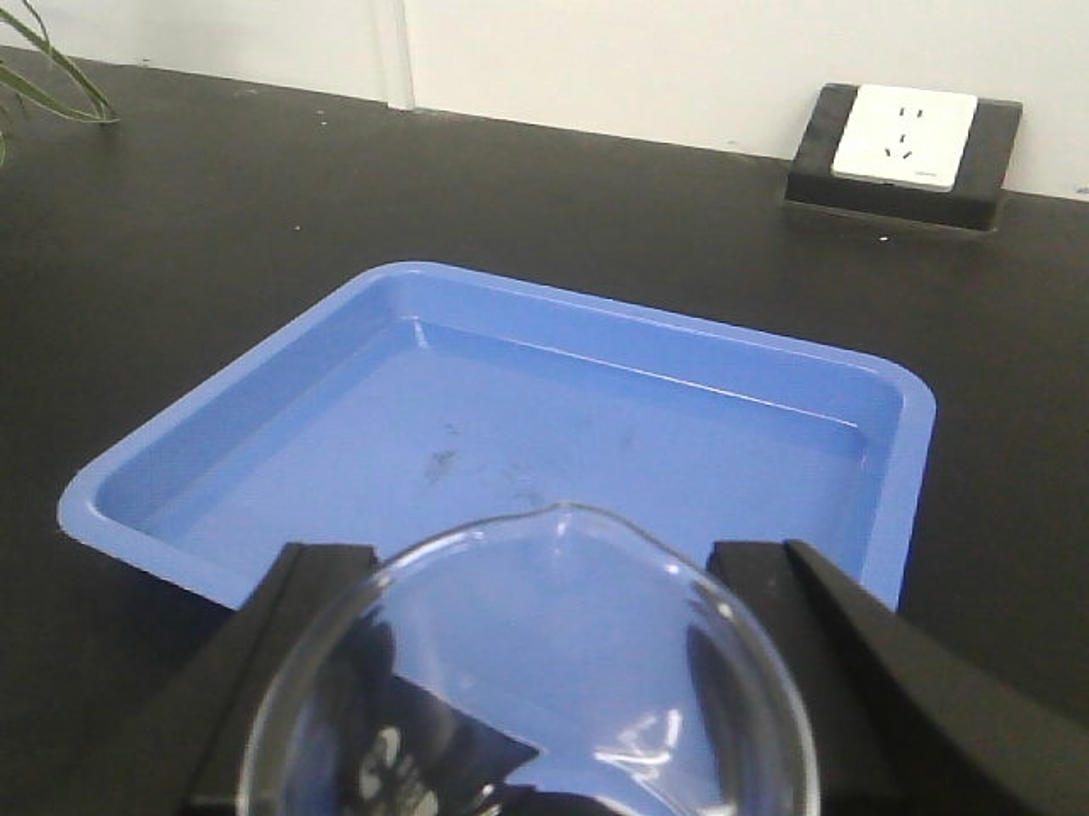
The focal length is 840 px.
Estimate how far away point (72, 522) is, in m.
0.334
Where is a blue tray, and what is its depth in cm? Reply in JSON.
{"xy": [436, 398], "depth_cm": 44.8}
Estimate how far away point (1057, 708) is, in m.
0.294
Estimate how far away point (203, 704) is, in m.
0.081
